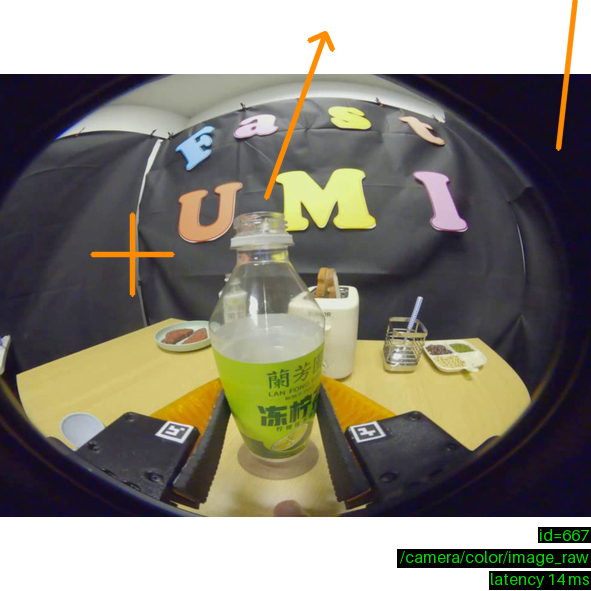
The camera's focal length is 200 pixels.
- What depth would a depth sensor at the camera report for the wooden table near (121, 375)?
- 26.6 cm
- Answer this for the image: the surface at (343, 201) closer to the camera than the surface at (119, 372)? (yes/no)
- No
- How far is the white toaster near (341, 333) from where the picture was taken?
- 31.8 cm
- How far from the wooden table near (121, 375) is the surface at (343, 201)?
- 81.1 cm
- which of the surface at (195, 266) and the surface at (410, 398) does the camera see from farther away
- The surface at (195, 266)
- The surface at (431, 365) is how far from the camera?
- 35.9 cm
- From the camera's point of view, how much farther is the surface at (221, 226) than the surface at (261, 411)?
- 55.7 cm
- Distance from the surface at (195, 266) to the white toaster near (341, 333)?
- 62.8 cm
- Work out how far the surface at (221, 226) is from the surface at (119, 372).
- 63.4 cm
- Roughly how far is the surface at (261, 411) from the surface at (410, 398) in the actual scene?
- 31.6 cm
